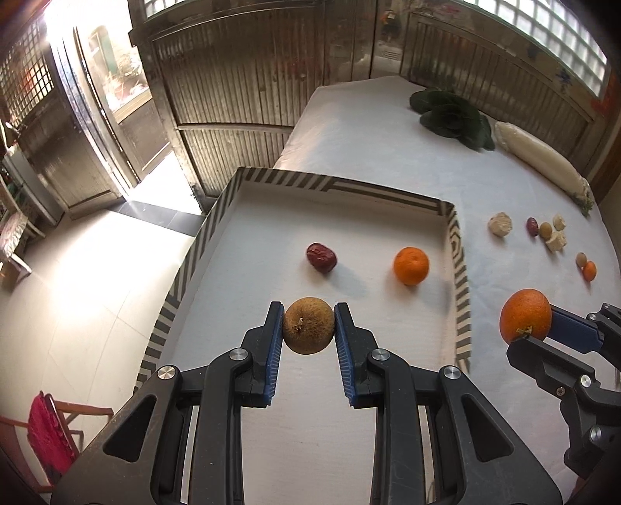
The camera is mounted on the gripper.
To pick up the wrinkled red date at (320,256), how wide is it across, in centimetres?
The wrinkled red date at (320,256): about 2.7 cm.
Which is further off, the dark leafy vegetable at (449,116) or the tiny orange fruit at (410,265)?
The dark leafy vegetable, by depth.
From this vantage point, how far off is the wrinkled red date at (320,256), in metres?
0.193 m.
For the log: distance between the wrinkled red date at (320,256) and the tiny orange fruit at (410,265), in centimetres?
About 7.4 cm apart.
